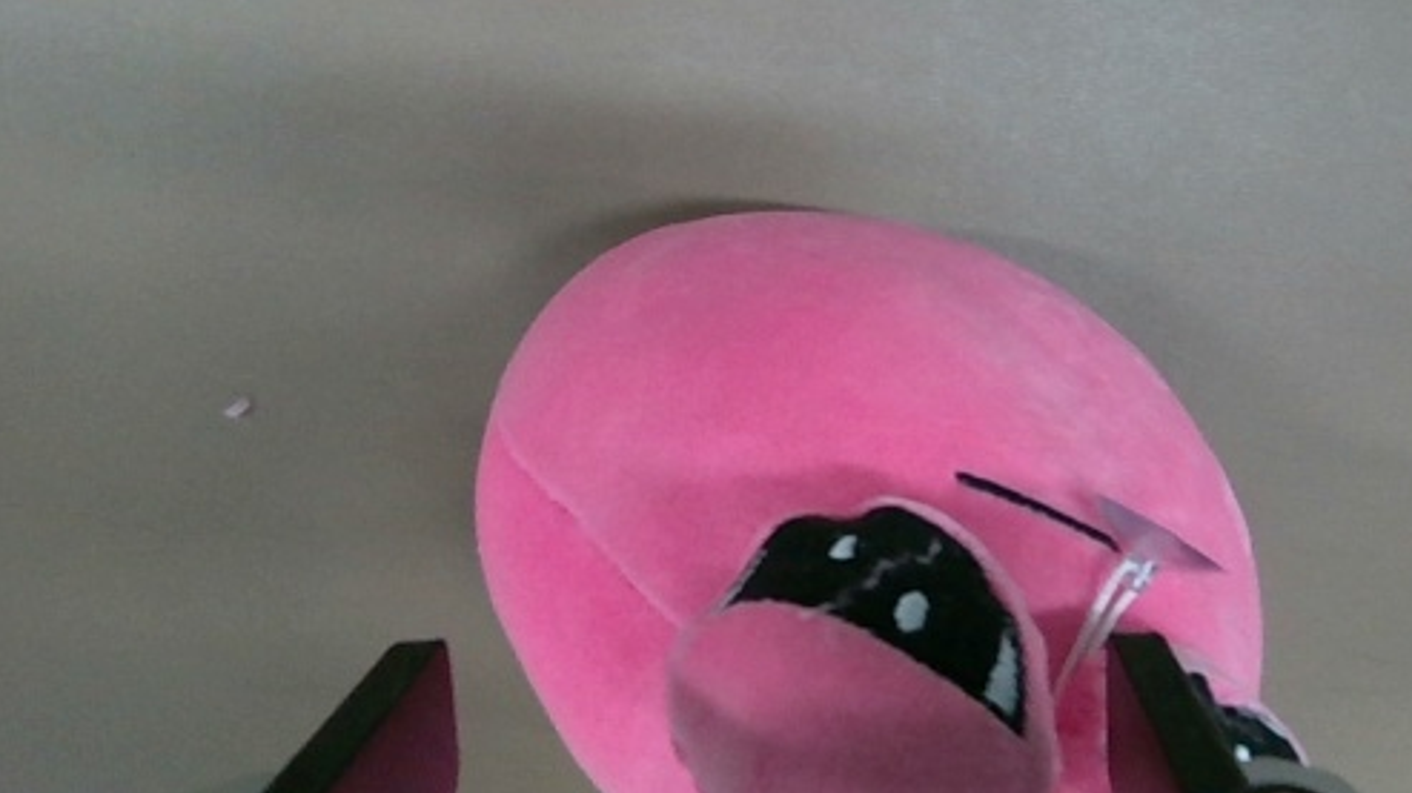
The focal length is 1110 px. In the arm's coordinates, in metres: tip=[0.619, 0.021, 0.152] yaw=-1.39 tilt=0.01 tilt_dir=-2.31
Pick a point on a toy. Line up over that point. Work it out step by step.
Toy: pixel (832, 493)
Going straight down, the gripper lands at: (781, 656)
Gap right in the picture ≈ 0.007 m
Gap up in the picture ≈ 0.017 m
Picture right, in the arm's axes = (cos(yaw), sin(yaw)) = (cos(-1.39), sin(-1.39)) = (0.180, -0.984)
Picture up, in the arm's axes = (-sin(yaw), cos(yaw)) = (0.984, 0.180)
Move = gap right × picture right + gap up × picture up = 0.007 × (0.180, -0.984) + 0.017 × (0.984, 0.180) = (0.018, -0.004) m
Goal = tip + move = (0.619, 0.021) + (0.018, -0.004) = (0.637, 0.017) m
Length of the move = √(0.018² + (-0.004)²) = 0.018 m
Lined up already (within 0.02 m)? 0.018 < 0.02, so yes
